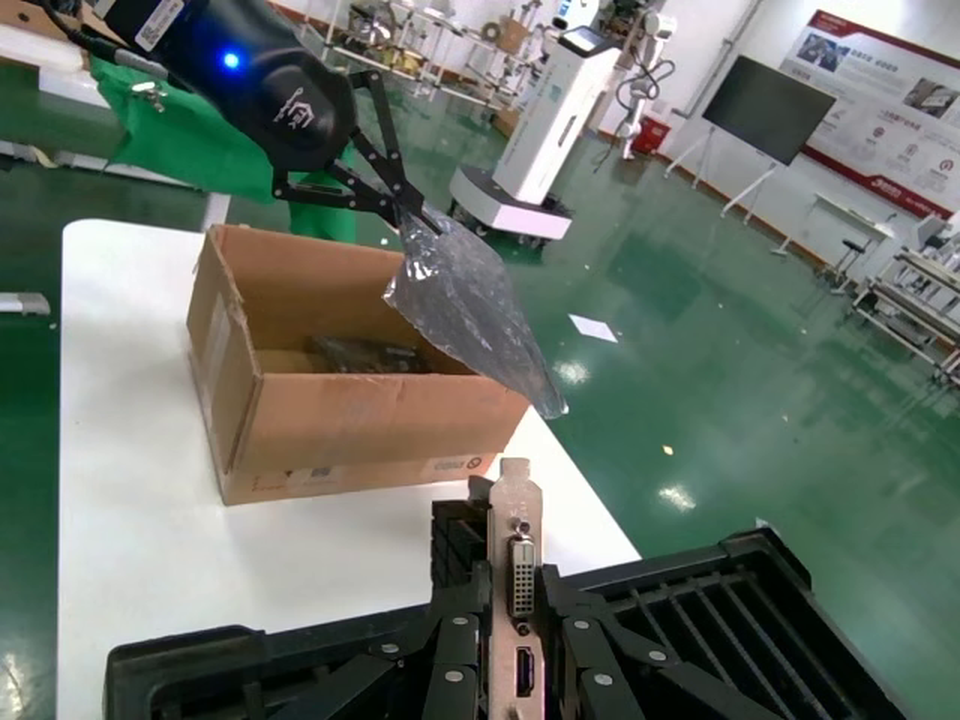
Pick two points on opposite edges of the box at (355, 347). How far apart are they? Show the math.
Physical span: about 28.9 cm
Edges: (345, 245), (370, 488)
Apparent span = sqrt((370 - 345)^2 + (488 - 245)^2) = 244 px
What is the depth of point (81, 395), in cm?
58.1
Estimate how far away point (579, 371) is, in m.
2.667
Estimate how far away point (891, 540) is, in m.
2.658
